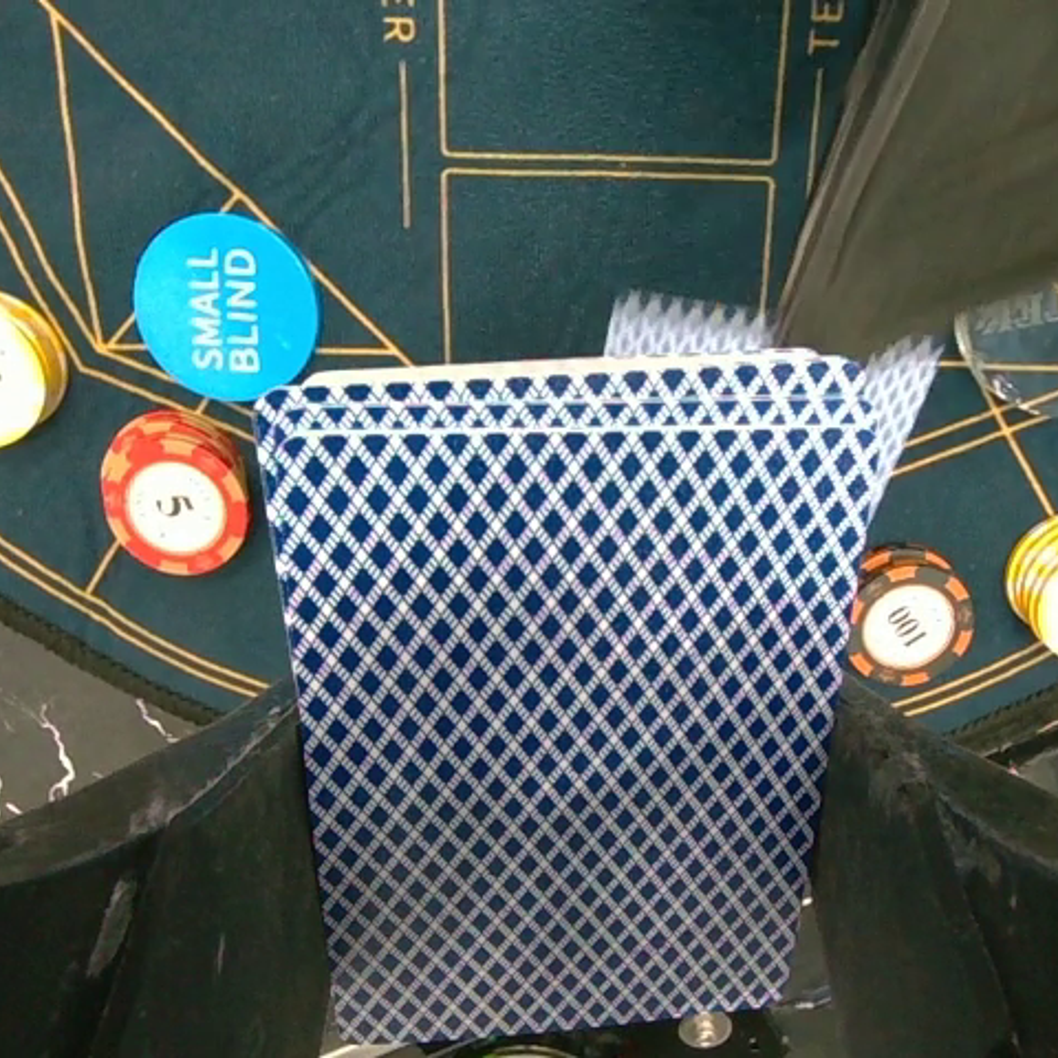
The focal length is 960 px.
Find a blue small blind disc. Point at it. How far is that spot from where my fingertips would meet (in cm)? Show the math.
Where the fingertips would meet: pixel (578, 651), depth ≈ 14.9 cm
Blue small blind disc: pixel (228, 305), depth ≈ 25.5 cm
Forward = object depth - fingertip depth = 25.5 - 14.9 = 10.6 cm
Right of the fingertips ≈ -9.6 cm
Down from the fingertips ≈ -8.0 cm
Straight-line distance = √(forward² + right² + down²) = √(10.6² + (-9.6)² + (-8.0)²) = 16.4 cm
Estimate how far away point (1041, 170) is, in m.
0.14
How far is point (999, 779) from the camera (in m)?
0.09
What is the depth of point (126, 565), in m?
0.29
